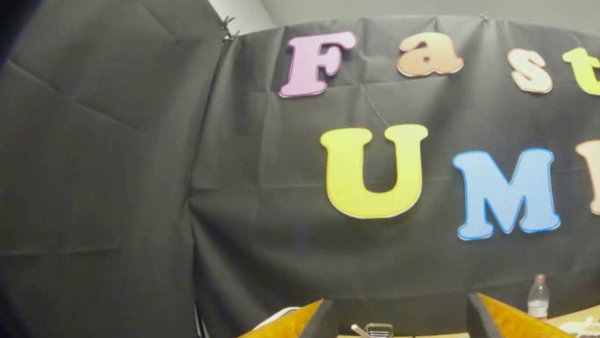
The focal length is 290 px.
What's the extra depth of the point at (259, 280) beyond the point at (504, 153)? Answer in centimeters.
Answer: 16.4 cm
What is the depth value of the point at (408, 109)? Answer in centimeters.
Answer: 90.5 cm
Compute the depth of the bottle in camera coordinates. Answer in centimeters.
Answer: 48.3 cm
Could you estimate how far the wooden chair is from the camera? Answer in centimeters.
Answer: not in the image
